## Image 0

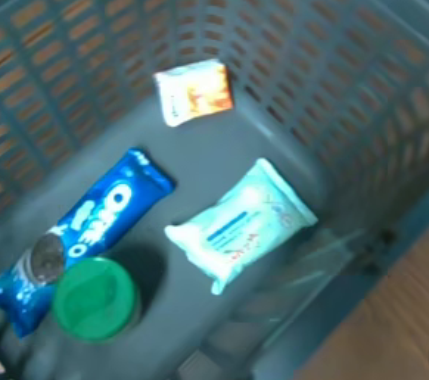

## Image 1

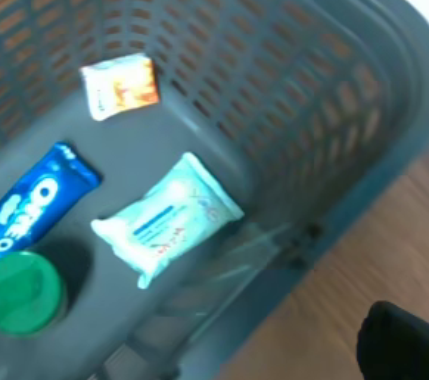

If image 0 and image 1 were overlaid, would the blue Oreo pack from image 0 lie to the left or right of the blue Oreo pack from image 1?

right

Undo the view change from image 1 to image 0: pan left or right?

right

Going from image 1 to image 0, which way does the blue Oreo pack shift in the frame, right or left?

right

